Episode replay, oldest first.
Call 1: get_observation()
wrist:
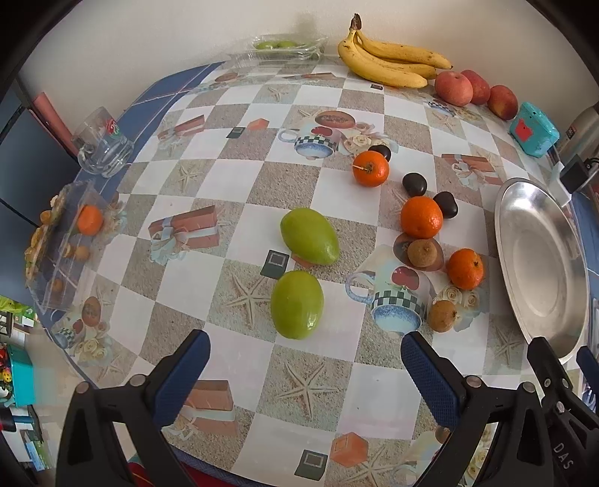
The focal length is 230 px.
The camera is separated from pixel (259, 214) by 0.223 m.
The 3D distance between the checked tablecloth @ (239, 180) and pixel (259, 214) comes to 0.056 m.
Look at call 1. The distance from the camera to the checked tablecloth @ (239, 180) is 0.241 m.
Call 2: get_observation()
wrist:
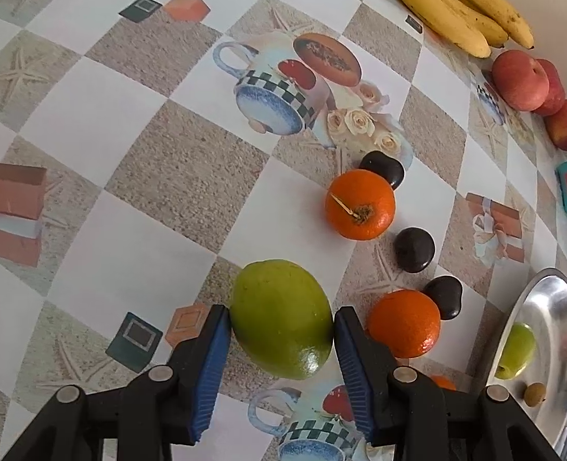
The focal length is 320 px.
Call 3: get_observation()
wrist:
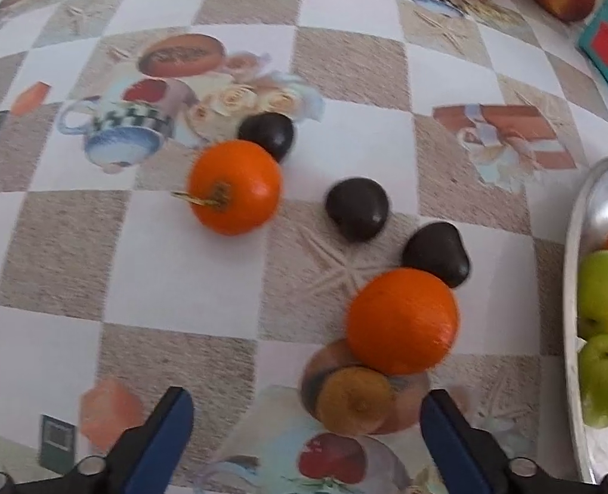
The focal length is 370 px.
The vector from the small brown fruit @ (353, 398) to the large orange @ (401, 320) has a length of 0.031 m.
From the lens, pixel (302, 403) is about 0.131 m away.
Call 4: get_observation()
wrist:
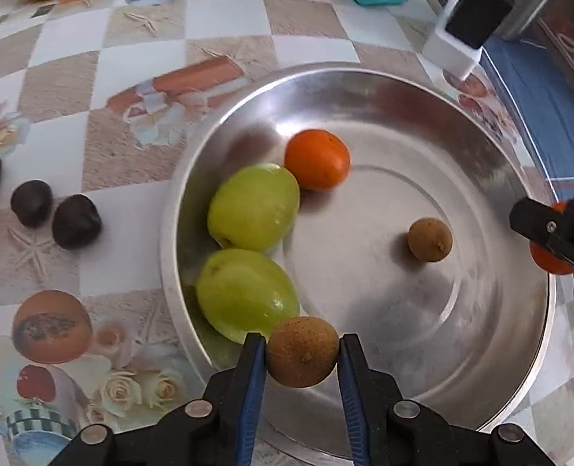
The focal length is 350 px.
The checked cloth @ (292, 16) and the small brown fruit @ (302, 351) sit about 0.268 m from each other.
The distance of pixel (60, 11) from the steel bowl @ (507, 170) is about 0.397 m.
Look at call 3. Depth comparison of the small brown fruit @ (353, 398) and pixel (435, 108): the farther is pixel (435, 108).
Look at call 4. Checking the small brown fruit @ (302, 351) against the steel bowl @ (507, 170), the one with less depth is the small brown fruit.
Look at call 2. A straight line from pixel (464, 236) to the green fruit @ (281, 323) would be 0.179 m long.
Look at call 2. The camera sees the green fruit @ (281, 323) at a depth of 0.105 m.
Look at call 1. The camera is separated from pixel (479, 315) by 0.172 m.
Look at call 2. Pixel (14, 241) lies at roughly 0.118 m from the camera.
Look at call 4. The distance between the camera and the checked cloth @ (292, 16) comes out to 0.257 m.
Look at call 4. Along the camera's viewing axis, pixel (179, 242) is 0.150 m out.
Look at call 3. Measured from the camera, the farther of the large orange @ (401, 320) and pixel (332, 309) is pixel (332, 309).
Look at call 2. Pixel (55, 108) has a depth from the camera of 0.135 m.
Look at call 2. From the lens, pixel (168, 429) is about 0.062 m away.
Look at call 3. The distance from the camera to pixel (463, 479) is 0.070 m.
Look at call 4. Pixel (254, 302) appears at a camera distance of 0.139 m.
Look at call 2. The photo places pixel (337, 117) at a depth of 0.193 m.
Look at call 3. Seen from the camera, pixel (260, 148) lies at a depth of 0.135 m.
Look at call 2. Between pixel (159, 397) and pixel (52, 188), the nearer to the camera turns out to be pixel (159, 397).
